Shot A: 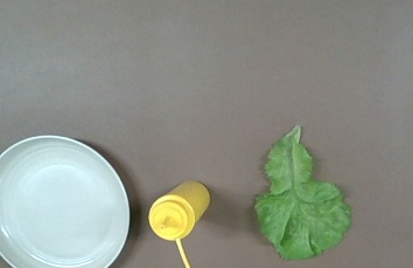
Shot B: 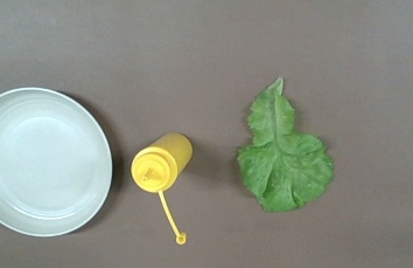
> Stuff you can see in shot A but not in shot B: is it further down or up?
up
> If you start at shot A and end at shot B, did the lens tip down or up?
down
